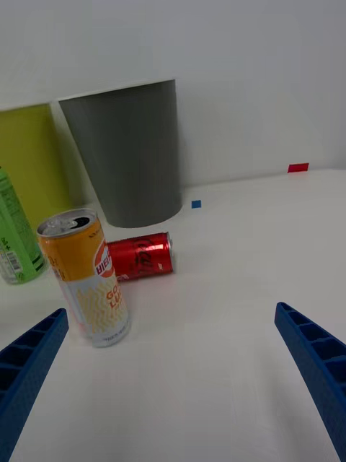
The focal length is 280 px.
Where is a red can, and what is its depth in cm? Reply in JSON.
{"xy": [153, 254], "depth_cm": 35.3}
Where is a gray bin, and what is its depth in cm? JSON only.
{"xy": [130, 151], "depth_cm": 44.6}
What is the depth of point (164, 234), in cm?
36.8
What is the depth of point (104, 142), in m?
0.437
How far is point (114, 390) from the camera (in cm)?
24.2
